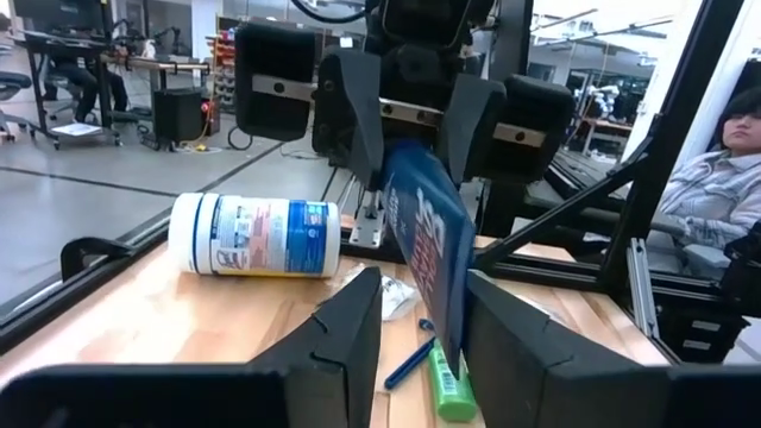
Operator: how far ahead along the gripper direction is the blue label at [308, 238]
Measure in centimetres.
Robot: approximately 36.5 centimetres
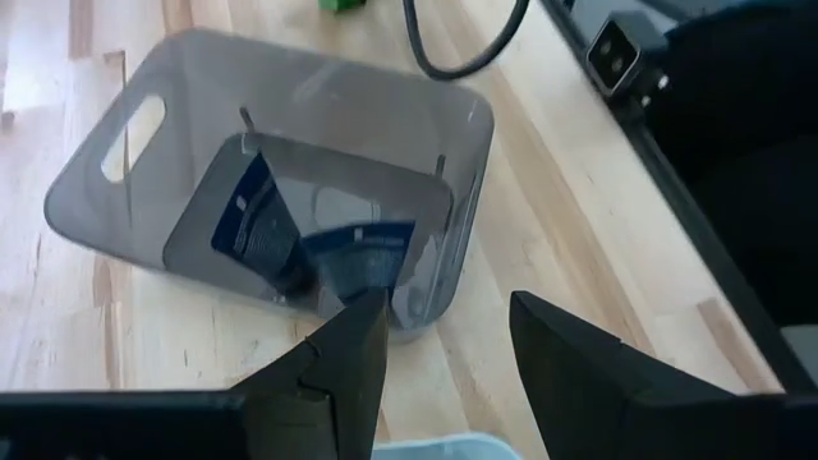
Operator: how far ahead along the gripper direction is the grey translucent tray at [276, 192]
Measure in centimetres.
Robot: approximately 9.4 centimetres
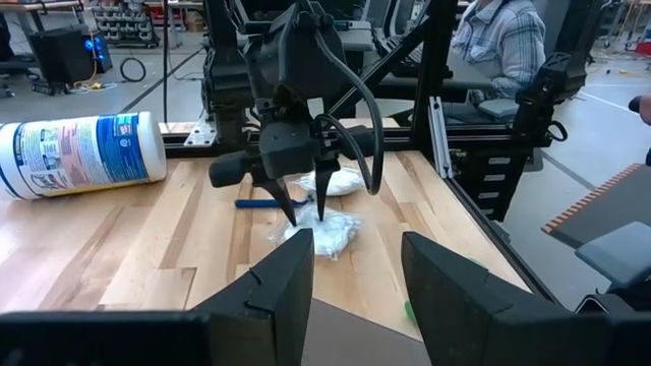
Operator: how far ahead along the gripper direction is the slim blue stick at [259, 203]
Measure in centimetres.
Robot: approximately 33.9 centimetres
